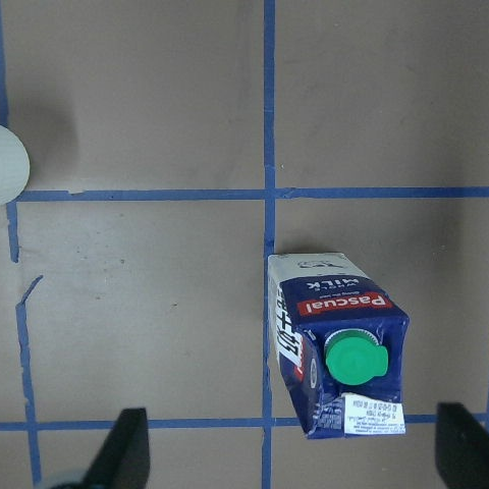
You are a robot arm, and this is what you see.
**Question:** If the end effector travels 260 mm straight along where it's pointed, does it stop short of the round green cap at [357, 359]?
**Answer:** no

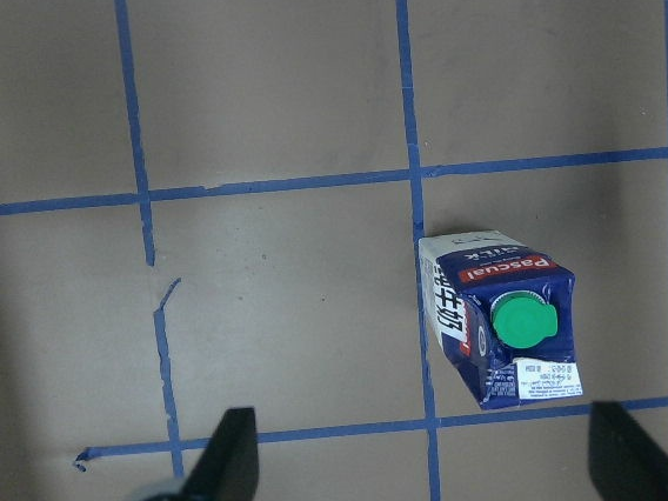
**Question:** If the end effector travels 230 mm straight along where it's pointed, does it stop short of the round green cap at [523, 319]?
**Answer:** no

